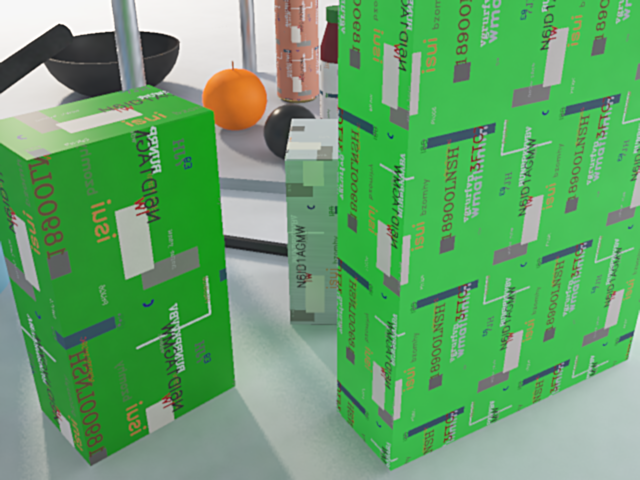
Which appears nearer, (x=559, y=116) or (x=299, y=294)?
(x=559, y=116)

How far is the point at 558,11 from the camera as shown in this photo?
1.052 ft

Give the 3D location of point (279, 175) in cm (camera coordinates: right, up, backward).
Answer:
(-3.9, 6.3, -71.9)

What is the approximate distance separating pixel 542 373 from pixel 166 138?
0.831 feet

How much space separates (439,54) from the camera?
0.974ft

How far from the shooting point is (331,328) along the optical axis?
51.4 cm

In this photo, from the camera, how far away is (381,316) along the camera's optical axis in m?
0.36

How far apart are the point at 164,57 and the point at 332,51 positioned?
277mm

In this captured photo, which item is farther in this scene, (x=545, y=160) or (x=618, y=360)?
(x=618, y=360)

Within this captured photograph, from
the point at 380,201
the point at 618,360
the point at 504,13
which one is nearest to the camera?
the point at 504,13

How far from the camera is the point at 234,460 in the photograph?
1.330 ft

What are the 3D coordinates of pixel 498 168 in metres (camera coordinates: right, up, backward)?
(0.083, 0.033, -0.342)

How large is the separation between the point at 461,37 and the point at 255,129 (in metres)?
0.55

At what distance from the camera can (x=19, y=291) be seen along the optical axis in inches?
15.41

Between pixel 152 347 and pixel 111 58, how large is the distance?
76.4 centimetres

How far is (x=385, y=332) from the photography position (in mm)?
364

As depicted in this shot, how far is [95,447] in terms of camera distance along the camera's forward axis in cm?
39.9
